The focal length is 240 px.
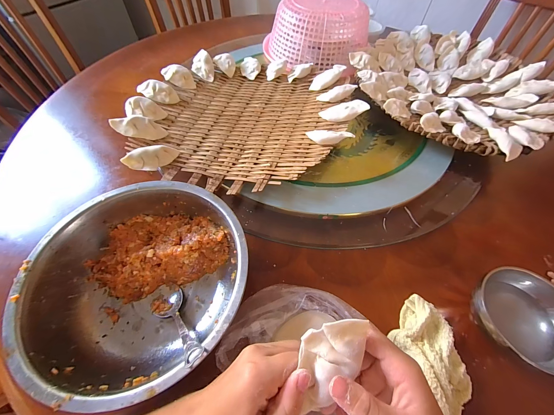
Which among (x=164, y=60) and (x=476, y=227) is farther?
(x=164, y=60)

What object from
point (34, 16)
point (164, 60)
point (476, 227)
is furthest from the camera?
point (34, 16)

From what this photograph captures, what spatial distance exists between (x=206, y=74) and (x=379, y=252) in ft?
1.61

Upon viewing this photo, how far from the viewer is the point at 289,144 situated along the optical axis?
15.81 inches

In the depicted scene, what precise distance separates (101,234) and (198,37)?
0.77 metres

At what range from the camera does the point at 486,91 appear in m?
0.52

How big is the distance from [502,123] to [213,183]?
1.800ft

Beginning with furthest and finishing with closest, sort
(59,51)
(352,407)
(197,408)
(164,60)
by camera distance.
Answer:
(59,51), (164,60), (197,408), (352,407)

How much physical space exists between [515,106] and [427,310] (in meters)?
0.47

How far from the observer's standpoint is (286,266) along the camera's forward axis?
0.35 meters

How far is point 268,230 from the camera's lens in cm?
37.2

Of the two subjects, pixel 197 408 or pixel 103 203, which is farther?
pixel 103 203

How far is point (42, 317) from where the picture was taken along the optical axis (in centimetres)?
24.7

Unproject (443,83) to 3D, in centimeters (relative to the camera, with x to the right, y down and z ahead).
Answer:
(36.5, -27.2, 52.3)

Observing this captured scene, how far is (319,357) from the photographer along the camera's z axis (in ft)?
0.59

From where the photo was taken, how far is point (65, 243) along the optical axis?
284mm

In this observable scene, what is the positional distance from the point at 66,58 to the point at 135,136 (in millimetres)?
1057

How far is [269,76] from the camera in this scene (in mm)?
521

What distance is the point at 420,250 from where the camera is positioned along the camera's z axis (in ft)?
1.22

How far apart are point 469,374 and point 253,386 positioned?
27.4cm

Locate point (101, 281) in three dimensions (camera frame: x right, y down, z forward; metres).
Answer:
(-0.232, 0.098, 0.315)

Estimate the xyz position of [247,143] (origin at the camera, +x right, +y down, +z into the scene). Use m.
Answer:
(-0.051, -0.110, 0.410)

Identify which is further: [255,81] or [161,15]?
[161,15]
